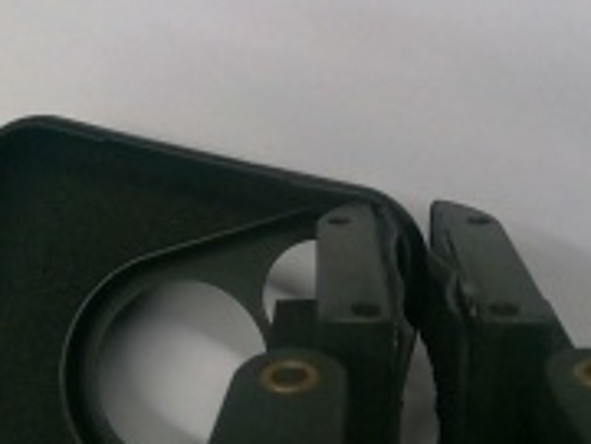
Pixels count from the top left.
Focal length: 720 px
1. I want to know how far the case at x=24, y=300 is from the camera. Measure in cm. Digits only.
10.3
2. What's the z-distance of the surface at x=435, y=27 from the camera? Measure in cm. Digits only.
14.2
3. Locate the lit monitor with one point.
Lit monitor not found.
